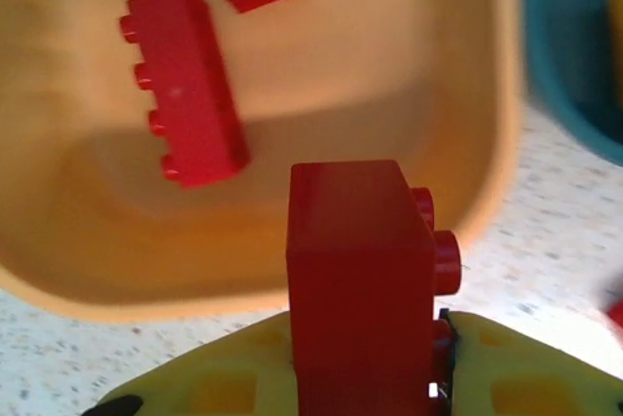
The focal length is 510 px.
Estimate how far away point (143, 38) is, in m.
0.162
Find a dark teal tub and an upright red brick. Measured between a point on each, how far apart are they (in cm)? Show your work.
Dark teal tub: pixel (568, 110), depth: about 14.4 cm
Upright red brick: pixel (360, 261), depth: about 5.9 cm
Gap across the image: about 6.2 cm
Depth gap = 14.4 - 5.9 = 8.5 cm
Straight-line distance = sqrt(gap across the image^2 + depth gap^2) = sqrt(6.2^2 + 8.5^2) = 10.5 cm
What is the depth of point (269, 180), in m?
0.203
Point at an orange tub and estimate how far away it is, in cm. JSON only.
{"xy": [30, 236], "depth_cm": 15.1}
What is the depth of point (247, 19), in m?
0.195
